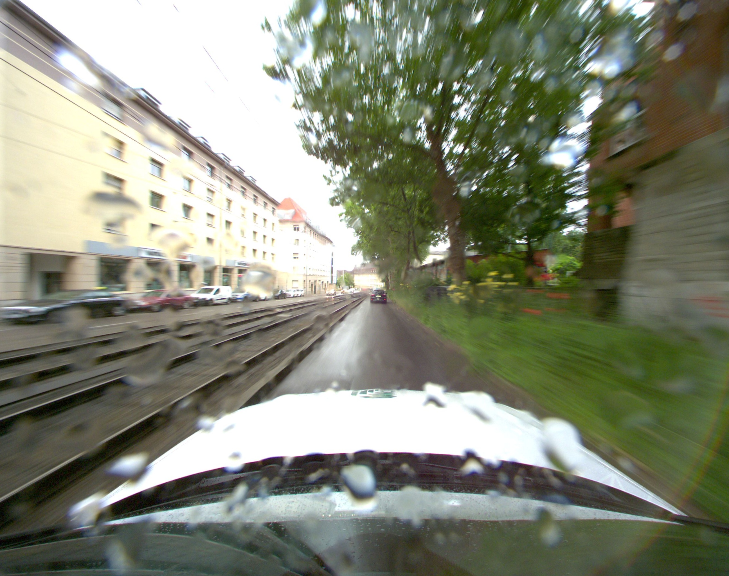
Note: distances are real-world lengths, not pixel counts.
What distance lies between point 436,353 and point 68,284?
2982 centimetres

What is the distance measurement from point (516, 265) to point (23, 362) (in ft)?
67.0

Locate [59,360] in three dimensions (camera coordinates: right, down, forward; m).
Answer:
(-7.12, 1.67, 6.25)

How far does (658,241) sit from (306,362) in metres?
9.68

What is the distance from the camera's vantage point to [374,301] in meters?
28.7

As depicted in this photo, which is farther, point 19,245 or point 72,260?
point 72,260

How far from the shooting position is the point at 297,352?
7.53m

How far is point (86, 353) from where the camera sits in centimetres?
687

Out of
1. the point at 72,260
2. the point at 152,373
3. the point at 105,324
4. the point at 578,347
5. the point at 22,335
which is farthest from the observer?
the point at 72,260

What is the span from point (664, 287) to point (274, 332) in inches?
476

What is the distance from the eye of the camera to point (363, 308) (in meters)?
21.7

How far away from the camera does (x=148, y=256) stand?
2294 cm

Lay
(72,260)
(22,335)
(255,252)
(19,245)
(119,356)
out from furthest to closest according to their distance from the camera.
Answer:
(255,252)
(72,260)
(19,245)
(22,335)
(119,356)

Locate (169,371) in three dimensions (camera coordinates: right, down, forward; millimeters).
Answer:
(-4013, 1676, 5468)

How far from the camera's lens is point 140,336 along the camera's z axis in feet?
30.4

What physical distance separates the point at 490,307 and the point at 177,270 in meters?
29.0

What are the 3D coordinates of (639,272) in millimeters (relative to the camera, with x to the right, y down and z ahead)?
(7614, -379, 7699)

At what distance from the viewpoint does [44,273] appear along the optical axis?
18.4 m

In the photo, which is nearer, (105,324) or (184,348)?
(184,348)

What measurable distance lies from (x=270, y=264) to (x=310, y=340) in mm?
42916

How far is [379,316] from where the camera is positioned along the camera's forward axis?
16.1 metres

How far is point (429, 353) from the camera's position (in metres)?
7.17

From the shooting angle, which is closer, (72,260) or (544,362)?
(544,362)
